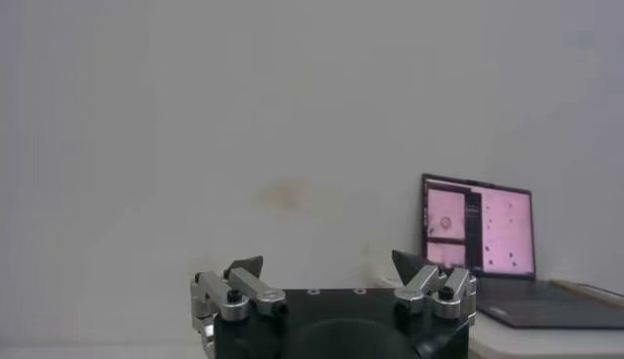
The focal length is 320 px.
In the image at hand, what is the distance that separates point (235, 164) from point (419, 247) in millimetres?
490

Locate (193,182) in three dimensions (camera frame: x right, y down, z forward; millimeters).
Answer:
(-249, -5, 659)

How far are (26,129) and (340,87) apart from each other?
0.636m

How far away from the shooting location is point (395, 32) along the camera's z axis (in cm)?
81.6

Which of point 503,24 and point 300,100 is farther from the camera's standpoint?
point 503,24

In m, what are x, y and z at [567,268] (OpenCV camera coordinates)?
(0.752, 0.247, 0.943)

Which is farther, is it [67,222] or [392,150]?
[392,150]

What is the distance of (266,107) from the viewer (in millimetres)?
711

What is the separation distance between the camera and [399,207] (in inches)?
31.21

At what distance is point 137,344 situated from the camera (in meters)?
0.605

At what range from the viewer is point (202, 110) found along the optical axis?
2.204ft

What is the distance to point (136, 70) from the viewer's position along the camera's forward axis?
648 mm

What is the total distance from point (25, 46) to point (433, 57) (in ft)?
2.936

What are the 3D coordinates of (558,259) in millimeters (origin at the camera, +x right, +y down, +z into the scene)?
(717, 219, 935)

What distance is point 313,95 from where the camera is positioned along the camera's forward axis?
0.744 meters

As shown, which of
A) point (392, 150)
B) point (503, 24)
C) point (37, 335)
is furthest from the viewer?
point (503, 24)

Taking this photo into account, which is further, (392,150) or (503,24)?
(503,24)

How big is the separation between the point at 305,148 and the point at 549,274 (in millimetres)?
799

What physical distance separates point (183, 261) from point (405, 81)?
2.200ft

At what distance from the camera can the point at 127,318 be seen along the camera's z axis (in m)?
0.612

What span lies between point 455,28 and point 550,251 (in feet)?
2.268

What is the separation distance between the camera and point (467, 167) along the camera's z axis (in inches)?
33.79

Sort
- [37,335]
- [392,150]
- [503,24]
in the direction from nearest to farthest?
[37,335], [392,150], [503,24]
